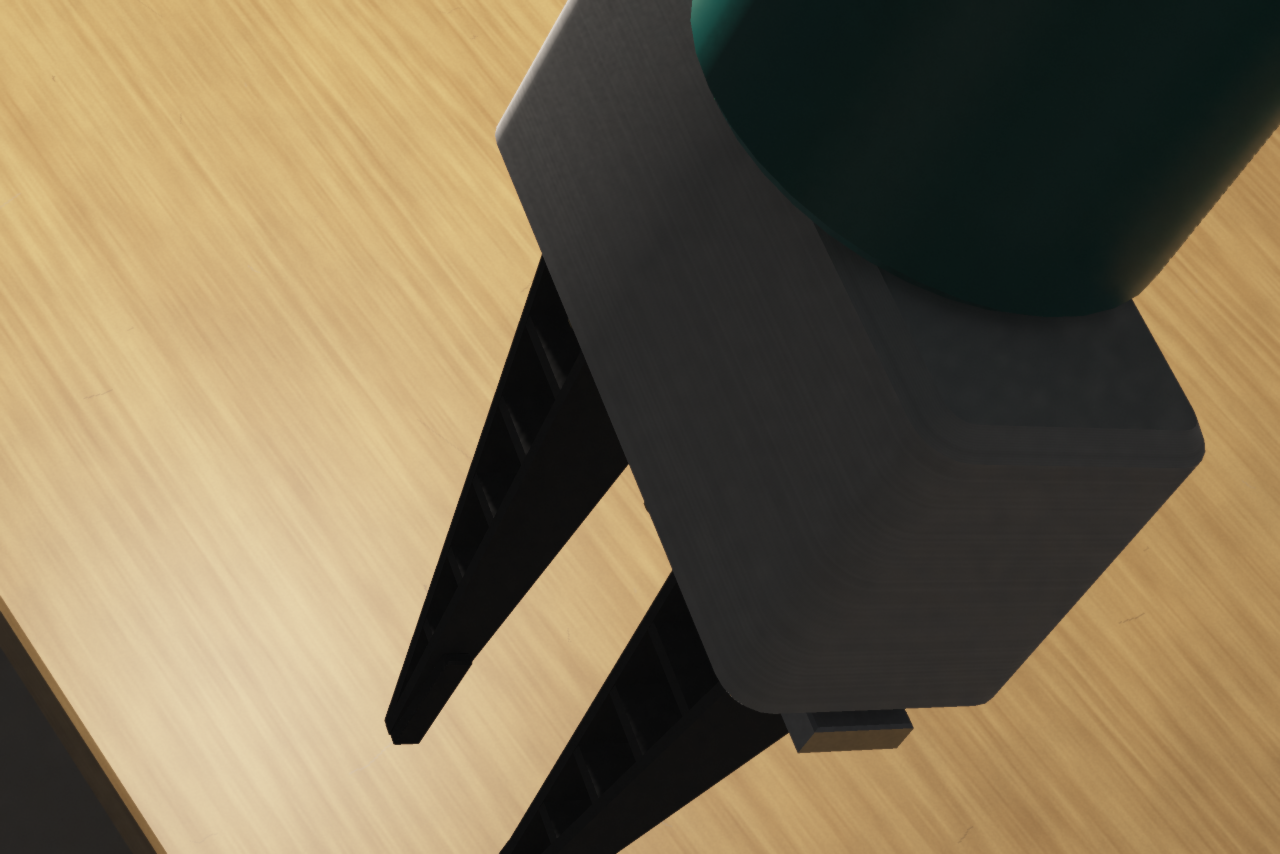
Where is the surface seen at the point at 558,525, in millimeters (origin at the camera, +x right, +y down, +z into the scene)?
(-13, 16, 471)

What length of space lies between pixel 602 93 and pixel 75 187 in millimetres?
557

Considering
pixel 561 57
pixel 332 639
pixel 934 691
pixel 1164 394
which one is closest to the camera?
pixel 1164 394

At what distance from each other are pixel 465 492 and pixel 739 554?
106mm

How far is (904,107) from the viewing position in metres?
0.343

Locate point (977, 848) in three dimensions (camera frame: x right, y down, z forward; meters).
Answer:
(0.098, 0.122, 0.839)

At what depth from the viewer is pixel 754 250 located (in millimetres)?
377

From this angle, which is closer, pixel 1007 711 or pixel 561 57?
pixel 561 57

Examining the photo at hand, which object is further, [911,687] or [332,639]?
[332,639]

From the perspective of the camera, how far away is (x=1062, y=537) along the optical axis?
1.217 feet

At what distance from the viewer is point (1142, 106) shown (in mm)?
337

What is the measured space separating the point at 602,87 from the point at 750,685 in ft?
0.295

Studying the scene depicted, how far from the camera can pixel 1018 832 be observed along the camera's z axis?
0.844 m

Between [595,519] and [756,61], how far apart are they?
53.8cm

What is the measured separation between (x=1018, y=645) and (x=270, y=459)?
52.3 centimetres

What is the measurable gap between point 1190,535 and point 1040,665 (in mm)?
73

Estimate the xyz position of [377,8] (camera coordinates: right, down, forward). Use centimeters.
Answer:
(-9.1, -14.4, 99.7)

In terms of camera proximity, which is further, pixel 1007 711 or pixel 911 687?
pixel 1007 711

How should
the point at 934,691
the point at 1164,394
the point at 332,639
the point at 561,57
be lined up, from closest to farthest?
the point at 1164,394, the point at 934,691, the point at 561,57, the point at 332,639

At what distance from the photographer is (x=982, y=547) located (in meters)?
0.366

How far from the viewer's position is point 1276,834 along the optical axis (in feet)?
2.802

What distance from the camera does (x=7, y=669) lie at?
5.656 feet

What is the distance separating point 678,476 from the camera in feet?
1.285
